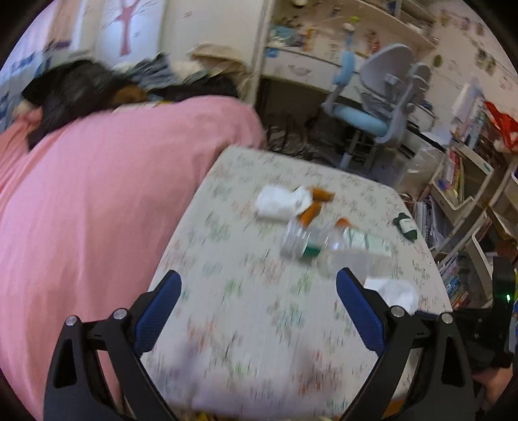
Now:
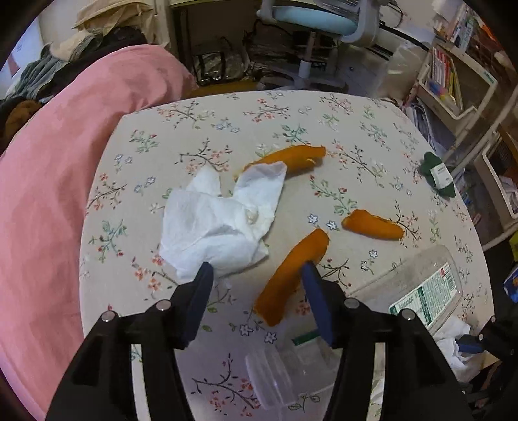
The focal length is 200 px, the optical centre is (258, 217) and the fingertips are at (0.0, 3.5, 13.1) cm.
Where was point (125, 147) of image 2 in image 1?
[234, 161]
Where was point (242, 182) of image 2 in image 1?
[294, 193]
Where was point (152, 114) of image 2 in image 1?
[250, 153]
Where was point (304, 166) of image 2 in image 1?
[323, 198]
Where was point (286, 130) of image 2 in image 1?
[318, 184]
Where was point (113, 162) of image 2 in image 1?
[227, 163]
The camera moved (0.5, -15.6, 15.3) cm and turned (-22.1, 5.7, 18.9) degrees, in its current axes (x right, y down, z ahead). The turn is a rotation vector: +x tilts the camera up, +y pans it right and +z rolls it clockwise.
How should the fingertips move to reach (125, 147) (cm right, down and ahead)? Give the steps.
Match in image 1: (234, 161)
Lens distortion: too large to triangulate
Depth by eye ≈ 18.4 cm
Right of the camera ≈ -15.5 cm
Down from the camera ≈ -8.1 cm
From the fingertips = (right, down, depth) - fingertips = (-15.5, -8.1, 18.4) - (0.0, 3.5, 13.1) = (-15.5, -11.6, 5.3) cm
Between the fingers? no
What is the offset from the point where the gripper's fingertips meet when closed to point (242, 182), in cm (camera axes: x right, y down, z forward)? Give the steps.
Match in image 1: (294, 193)
Lens distortion: small
Without the rotation = (294, 193) rotated by (22.1, -5.7, -18.9) degrees = (253, 100)
Disparity in y = 100 - 182 = -82 px
Pixels from centre = 100 - 217 = -117 px
Depth = (focal length × move down - pixels from centre × move ahead) / disparity = (200 × (-15.6) - (-117) × 15.3) / (-82) = (-3120 - (-1790.1)) / (-82) = -1329.9 / (-82) = 16.2 cm
Right of the camera = (x - centre x) × depth / focal length = (242 - 258) × 16.2 / 200 = -1.3 cm
Down from the camera = (y - centre y) × depth / focal length = (182 - 217) × 16.2 / 200 = -2.8 cm
From the fingertips = (right, down, depth) - fingertips = (-1.3, -2.8, 16.2) - (0.0, 3.5, 13.1) = (-1.3, -6.3, 3.1) cm
Between the fingers? no
